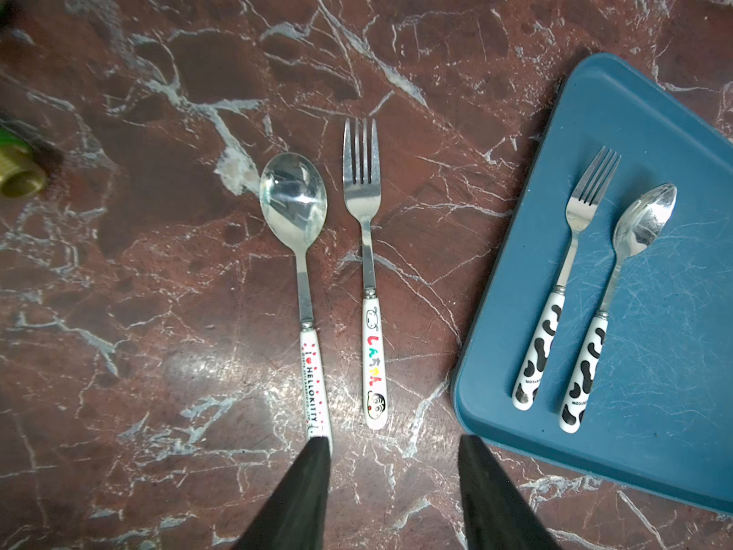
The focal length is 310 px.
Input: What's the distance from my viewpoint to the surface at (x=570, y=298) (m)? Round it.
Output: about 0.22 meters
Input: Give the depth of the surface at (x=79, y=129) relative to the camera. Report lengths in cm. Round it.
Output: about 17 centimeters
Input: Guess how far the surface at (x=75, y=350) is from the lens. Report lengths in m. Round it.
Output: about 0.18 meters
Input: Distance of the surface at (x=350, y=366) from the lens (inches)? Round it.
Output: about 8 inches
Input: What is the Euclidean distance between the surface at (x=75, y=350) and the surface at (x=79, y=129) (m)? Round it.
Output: about 0.11 meters
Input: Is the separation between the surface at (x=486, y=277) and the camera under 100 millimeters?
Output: nope
